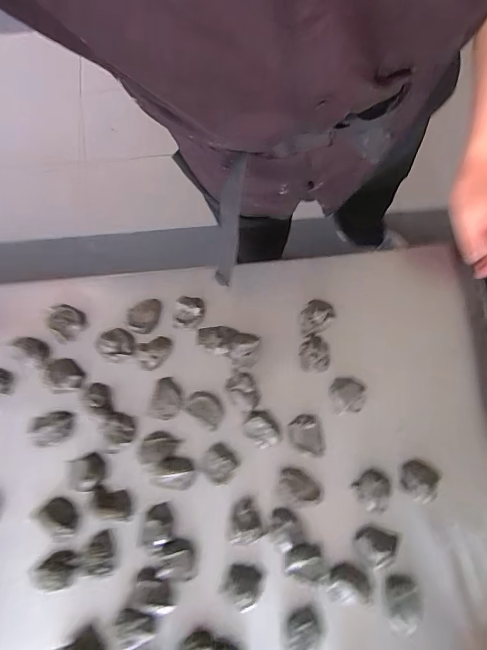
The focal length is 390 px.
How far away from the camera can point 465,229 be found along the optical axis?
46.7 cm

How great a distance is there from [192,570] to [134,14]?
2.025 feet

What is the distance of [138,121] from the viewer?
4.971 feet

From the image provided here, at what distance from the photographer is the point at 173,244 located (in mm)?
1544

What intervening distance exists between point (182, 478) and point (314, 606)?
0.821ft

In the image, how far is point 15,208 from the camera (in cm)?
131.9

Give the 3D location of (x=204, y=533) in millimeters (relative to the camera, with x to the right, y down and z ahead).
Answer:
(-54, 292, 587)

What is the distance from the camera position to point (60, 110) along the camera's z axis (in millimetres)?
1375

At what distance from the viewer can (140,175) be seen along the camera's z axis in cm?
152.6

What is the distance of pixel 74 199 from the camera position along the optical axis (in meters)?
1.439

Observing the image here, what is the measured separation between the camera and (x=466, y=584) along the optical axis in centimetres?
53.7

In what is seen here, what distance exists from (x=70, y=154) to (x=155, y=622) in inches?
56.23

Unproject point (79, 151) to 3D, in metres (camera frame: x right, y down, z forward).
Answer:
(-0.607, -0.646, 1.438)

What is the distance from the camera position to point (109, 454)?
1.957 feet

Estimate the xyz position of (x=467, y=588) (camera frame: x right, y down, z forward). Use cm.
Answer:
(29.8, 34.6, 53.5)

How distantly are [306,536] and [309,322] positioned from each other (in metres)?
0.299

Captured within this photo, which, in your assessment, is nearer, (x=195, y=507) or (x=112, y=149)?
(x=195, y=507)

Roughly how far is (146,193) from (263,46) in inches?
56.46

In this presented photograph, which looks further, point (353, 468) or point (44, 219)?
point (44, 219)

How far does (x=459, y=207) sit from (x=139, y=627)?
0.681m

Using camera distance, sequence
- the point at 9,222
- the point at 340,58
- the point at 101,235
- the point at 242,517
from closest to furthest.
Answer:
the point at 340,58 < the point at 242,517 < the point at 9,222 < the point at 101,235

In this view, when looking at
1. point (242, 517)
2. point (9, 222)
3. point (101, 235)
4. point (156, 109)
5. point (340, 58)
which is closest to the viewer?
point (340, 58)

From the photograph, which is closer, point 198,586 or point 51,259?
point 198,586
